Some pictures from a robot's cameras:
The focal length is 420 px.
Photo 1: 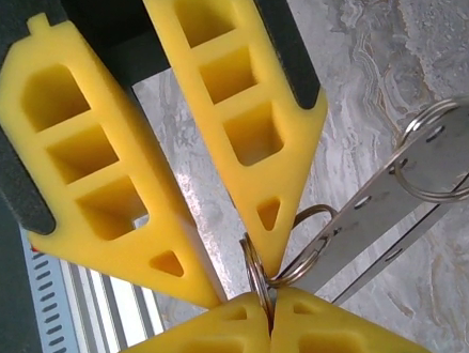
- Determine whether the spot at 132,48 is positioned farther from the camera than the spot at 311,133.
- yes
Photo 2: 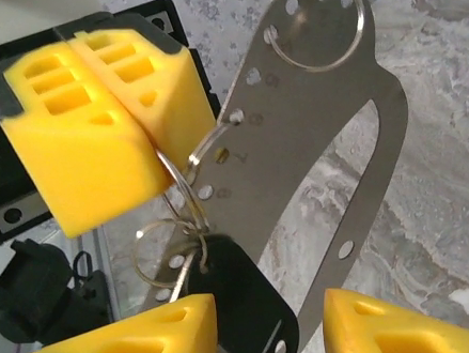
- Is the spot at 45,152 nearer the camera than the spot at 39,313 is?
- yes
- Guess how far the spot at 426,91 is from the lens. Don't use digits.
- fifty-two centimetres
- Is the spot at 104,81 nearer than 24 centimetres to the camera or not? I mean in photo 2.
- yes
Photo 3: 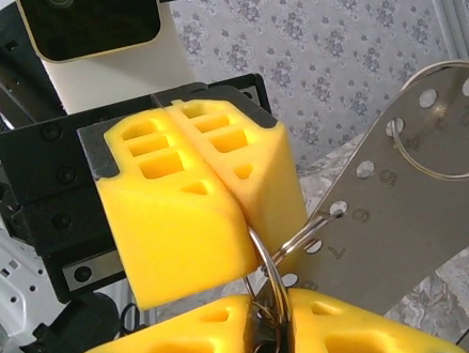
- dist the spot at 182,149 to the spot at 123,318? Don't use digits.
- forty-three centimetres
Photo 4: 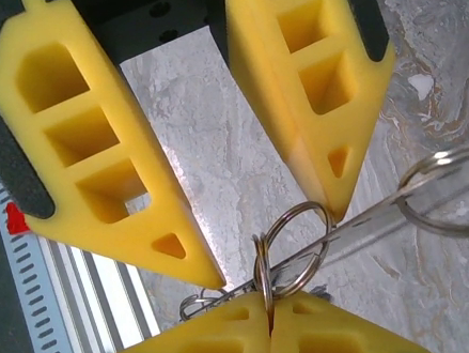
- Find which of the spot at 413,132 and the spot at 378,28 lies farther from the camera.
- the spot at 413,132
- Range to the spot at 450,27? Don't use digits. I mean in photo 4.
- thirty-two centimetres
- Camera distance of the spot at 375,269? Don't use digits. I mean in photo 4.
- thirty-two centimetres
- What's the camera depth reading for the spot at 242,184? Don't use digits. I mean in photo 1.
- eight centimetres
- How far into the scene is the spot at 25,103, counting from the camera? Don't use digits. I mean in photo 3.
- twenty-one centimetres
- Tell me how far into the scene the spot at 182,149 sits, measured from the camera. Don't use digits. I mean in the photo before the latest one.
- eleven centimetres
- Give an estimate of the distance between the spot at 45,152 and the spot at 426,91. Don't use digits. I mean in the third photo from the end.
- fifty-three centimetres
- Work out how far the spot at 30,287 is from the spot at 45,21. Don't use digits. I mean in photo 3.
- thirty-six centimetres
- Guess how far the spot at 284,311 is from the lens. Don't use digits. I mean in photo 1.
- eight centimetres
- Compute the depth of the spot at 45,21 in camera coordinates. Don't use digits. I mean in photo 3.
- thirteen centimetres
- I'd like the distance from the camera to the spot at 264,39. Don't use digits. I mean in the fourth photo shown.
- eight centimetres
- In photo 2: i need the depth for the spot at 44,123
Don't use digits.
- ten centimetres
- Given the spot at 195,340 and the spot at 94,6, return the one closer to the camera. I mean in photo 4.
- the spot at 195,340
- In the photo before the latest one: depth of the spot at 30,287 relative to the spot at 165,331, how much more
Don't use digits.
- thirty-six centimetres
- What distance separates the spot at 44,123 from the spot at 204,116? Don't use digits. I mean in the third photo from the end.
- four centimetres
